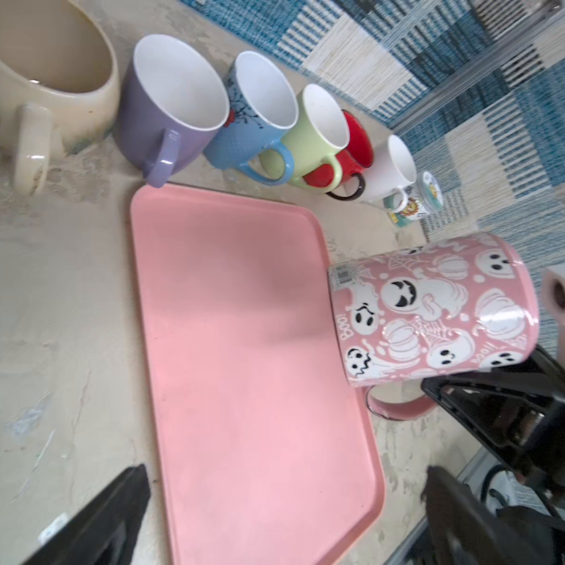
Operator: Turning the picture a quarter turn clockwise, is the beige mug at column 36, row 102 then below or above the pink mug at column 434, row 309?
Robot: above
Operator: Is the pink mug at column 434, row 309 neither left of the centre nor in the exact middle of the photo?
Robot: yes
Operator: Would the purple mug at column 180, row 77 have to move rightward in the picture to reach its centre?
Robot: yes
